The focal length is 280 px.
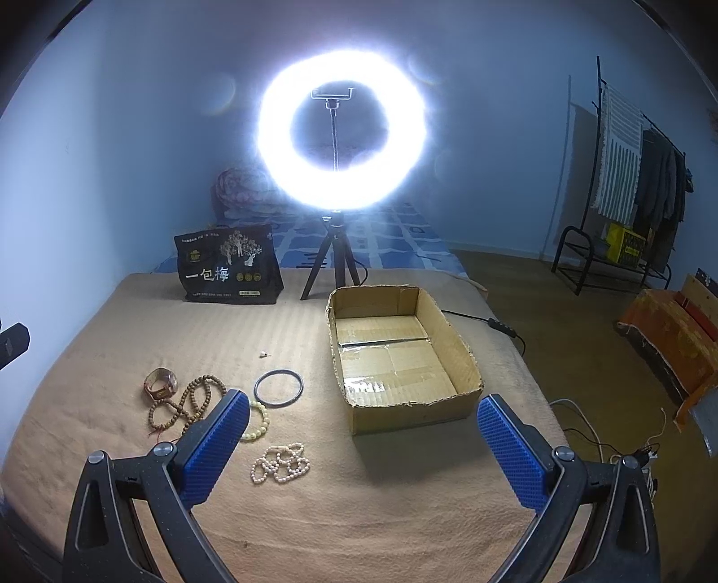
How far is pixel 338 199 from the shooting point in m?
0.440

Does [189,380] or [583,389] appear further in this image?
[583,389]

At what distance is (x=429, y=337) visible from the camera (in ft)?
1.532

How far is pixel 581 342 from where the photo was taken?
1.012 meters

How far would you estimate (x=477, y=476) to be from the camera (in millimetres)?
262

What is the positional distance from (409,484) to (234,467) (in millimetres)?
202

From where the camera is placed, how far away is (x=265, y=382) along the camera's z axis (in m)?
0.378

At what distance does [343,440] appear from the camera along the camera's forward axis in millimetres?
308

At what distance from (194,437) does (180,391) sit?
1.175 feet

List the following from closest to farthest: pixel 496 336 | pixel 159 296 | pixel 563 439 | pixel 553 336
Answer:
pixel 563 439 → pixel 496 336 → pixel 159 296 → pixel 553 336

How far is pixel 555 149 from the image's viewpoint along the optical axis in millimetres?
1375

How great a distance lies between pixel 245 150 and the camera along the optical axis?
1317mm

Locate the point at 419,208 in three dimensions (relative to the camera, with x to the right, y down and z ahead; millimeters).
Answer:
(388, -686, 1715)

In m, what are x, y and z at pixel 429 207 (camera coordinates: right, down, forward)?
(0.456, -0.693, 1.713)

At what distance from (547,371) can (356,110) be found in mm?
1045

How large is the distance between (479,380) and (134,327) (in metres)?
0.660

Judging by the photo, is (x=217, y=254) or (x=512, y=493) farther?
(x=217, y=254)
